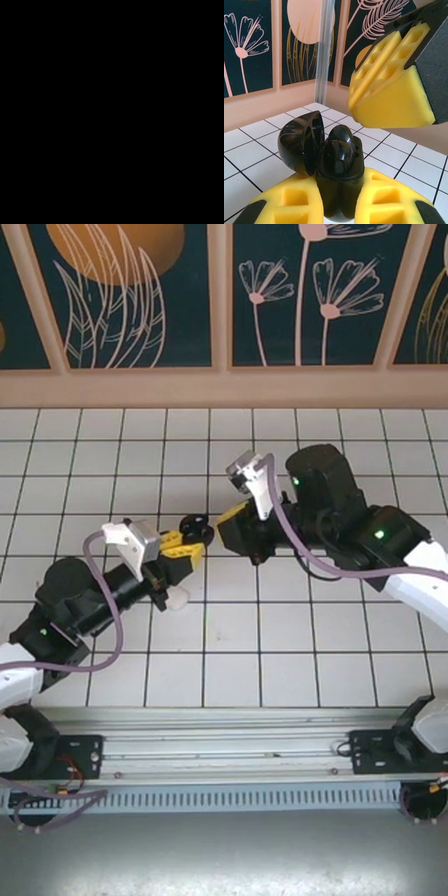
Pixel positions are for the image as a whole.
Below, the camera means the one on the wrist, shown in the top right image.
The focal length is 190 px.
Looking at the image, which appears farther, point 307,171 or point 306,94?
point 306,94

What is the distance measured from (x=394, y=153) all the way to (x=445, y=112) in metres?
0.535

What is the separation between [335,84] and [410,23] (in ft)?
2.550

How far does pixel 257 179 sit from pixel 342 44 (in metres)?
0.634

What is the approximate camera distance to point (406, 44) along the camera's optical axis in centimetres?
10.5

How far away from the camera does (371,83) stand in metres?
0.111

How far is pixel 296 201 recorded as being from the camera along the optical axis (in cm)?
6.9

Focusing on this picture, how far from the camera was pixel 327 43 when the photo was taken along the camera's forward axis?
839 millimetres

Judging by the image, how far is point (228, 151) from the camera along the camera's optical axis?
0.507m

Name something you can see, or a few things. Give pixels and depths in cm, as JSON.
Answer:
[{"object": "open black case", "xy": [338, 159], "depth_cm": 7.1}]

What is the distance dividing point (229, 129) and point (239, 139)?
0.082m

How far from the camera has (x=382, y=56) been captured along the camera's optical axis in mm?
118

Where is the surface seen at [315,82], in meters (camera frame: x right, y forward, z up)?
(-0.101, 0.913, 0.144)

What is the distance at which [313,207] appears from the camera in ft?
0.192

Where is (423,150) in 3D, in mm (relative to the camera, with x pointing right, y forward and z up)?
(299, 633, -132)

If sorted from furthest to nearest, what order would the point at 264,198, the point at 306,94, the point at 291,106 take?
the point at 306,94, the point at 291,106, the point at 264,198

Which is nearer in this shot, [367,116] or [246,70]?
[367,116]

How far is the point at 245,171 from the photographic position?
449 mm
